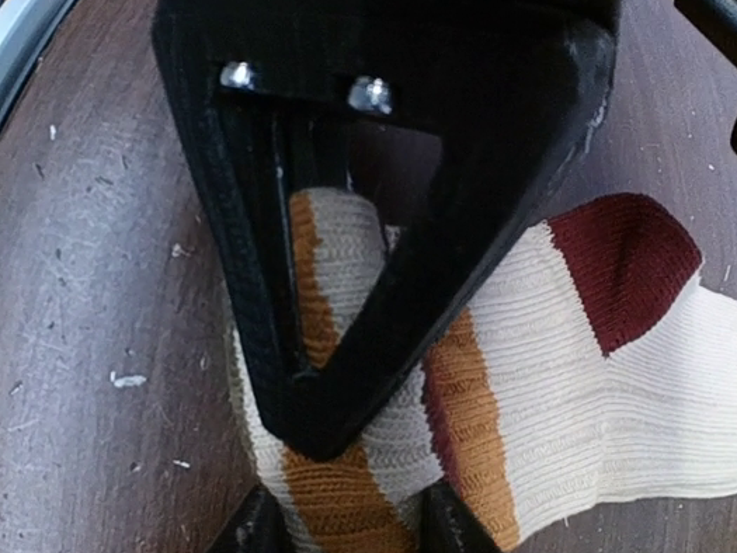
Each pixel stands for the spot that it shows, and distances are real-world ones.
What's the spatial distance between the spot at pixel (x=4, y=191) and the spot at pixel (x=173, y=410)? 0.067 metres
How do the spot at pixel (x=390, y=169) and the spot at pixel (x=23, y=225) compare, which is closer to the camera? the spot at pixel (x=23, y=225)
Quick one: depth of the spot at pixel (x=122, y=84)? 0.108 metres
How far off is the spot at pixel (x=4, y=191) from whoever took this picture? 0.090 metres
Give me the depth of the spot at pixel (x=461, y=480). 0.102 metres
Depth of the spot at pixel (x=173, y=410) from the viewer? 0.095 metres
